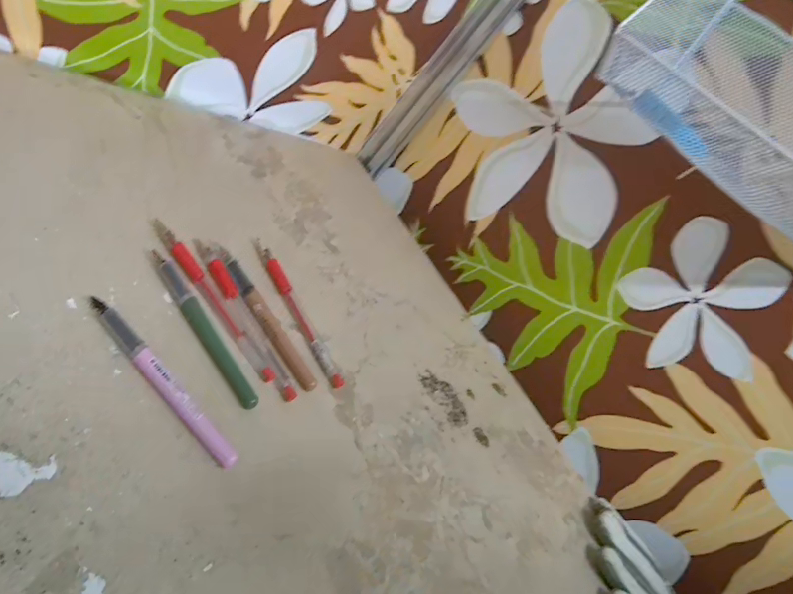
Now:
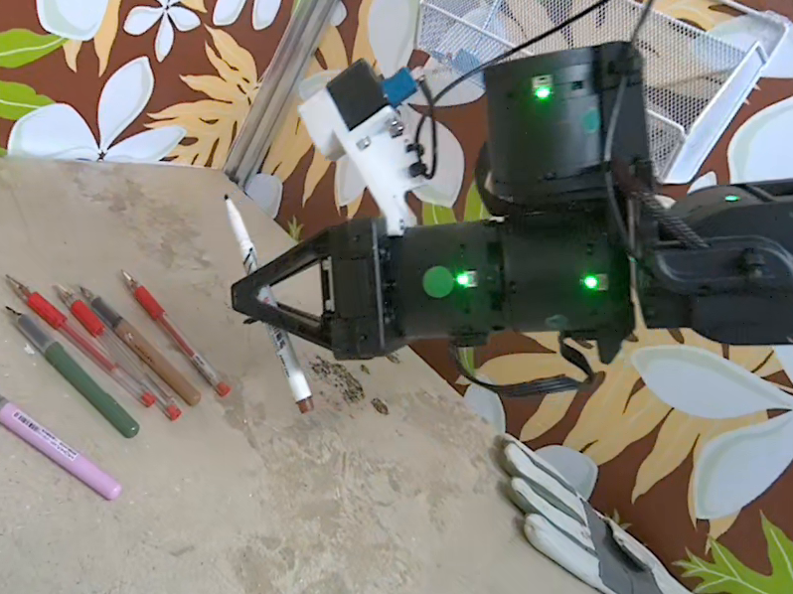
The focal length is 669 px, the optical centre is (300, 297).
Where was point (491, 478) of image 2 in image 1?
[581, 540]
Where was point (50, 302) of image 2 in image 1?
[191, 255]
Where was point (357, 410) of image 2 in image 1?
[459, 435]
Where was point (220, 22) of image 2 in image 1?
[393, 8]
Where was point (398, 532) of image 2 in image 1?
[485, 573]
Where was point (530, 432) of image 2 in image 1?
[622, 501]
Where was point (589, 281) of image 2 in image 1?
moved
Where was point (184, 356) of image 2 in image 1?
[305, 338]
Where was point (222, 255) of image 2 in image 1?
[348, 243]
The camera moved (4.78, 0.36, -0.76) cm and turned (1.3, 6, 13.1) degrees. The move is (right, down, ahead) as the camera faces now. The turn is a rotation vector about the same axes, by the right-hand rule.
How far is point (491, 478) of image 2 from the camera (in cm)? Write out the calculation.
Match in image 1: (581, 540)
Lens distortion: small, but non-square pixels can throw off triangulation
Estimated depth ≈ 61.0 cm
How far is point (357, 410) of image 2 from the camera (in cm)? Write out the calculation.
Match in image 1: (459, 435)
Lens distortion: small, but non-square pixels can throw off triangulation
Estimated depth ≈ 58.0 cm
